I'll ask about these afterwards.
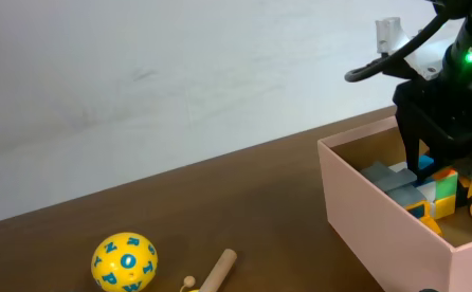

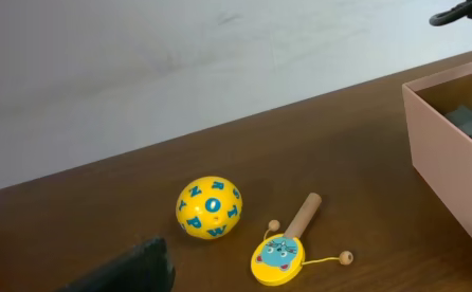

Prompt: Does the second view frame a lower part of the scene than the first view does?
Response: yes

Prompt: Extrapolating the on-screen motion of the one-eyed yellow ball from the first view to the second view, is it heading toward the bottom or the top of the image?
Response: the top

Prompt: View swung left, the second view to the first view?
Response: no

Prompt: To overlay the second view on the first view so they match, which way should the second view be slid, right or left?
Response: left

